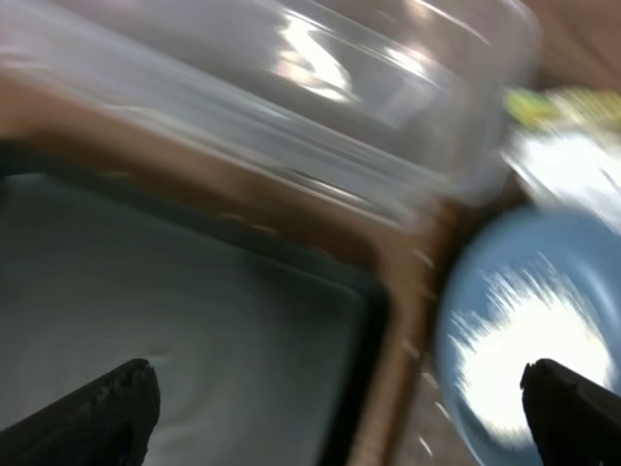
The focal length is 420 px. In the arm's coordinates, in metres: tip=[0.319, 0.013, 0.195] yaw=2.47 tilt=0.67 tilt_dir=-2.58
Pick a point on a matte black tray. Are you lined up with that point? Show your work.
Matte black tray: pixel (84, 277)
Where the gripper would land if it went straight down: (263, 330)
Error right in the picture ≈ -0.115 m
Error up in the picture ≈ 0.032 m
Picture right, in the arm's axes = (cos(yaw), sin(yaw)) = (cos(2.47), sin(2.47)) = (-0.783, 0.622)
Picture up, in the arm's axes = (-sin(yaw), cos(yaw)) = (-0.622, -0.783)
Move = error right × picture right + error up × picture up = -0.115 × (-0.783, 0.622) + 0.032 × (-0.622, -0.783) = (0.070, -0.097) m
Target = tip + move = (0.319, 0.013) + (0.070, -0.097) = (0.389, -0.084) m
Distance to move = √(0.070² + (-0.097)²) = 0.120 m
Lined up (within 0.02 m)? 0.120 ≥ 0.02, so no
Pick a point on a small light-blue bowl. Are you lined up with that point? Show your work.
Small light-blue bowl: pixel (613, 271)
Where the gripper would land if it went straight down: (263, 330)
Error right in the picture ≈ 0.263 m
Error up in the picture ≈ 0.045 m
Picture right, in the arm's axes = (cos(yaw), sin(yaw)) = (cos(2.47), sin(2.47)) = (-0.783, 0.622)
Picture up, in the arm's axes = (-sin(yaw), cos(yaw)) = (-0.622, -0.783)
Move = error right × picture right + error up × picture up = 0.263 × (-0.783, 0.622) + 0.045 × (-0.622, -0.783) = (-0.234, 0.128) m
Target = tip + move = (0.319, 0.013) + (-0.234, 0.128) = (0.085, 0.141) m
Distance to move = √((-0.234)² + 0.128²) = 0.267 m
Lined up (within 0.02 m)? 0.267 ≥ 0.02, so no
